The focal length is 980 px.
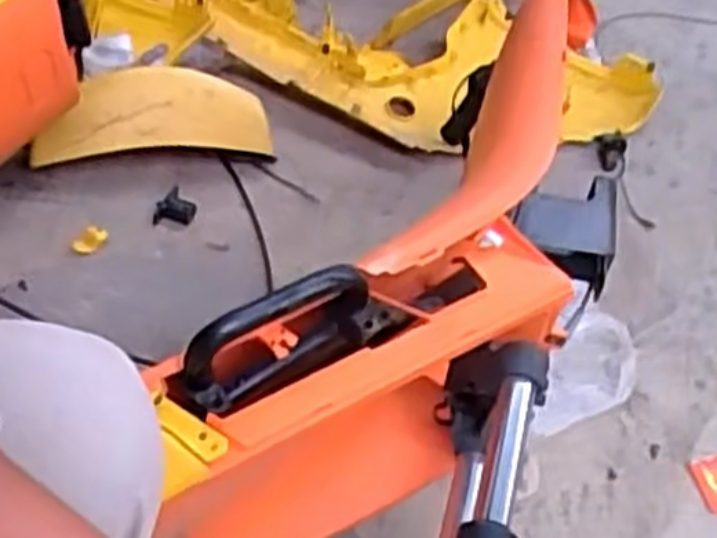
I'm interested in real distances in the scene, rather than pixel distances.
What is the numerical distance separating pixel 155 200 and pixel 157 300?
0.12 meters

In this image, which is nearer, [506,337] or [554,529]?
[506,337]

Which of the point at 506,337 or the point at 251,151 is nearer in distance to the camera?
the point at 506,337

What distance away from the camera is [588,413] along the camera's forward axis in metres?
1.08

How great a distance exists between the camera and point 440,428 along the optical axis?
87.4 cm

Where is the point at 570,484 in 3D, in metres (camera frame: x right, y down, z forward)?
(0.215, 0.220, 1.013)

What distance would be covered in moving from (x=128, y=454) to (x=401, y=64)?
3.877 ft

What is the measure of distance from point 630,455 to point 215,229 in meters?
0.53

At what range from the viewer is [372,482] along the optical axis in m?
0.83

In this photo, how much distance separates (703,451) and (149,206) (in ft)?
2.25

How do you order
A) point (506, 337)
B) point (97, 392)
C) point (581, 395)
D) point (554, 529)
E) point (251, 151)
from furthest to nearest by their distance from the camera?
1. point (251, 151)
2. point (581, 395)
3. point (554, 529)
4. point (506, 337)
5. point (97, 392)

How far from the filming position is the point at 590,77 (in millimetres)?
1617

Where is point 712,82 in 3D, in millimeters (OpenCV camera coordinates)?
(610, -323, 1726)

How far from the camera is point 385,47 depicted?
5.130 ft

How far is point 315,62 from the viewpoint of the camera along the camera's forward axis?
1.42 meters

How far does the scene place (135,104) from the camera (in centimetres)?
116.7

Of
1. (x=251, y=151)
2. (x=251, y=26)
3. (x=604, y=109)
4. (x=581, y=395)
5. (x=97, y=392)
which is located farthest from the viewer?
(x=604, y=109)

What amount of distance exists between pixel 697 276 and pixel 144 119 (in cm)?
73.9

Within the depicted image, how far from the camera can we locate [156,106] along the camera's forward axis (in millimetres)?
1174

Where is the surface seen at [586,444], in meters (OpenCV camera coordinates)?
(0.241, 0.186, 1.051)

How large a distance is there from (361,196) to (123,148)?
11.90 inches

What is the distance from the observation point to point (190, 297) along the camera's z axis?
1153 millimetres

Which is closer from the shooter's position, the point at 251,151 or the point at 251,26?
the point at 251,151
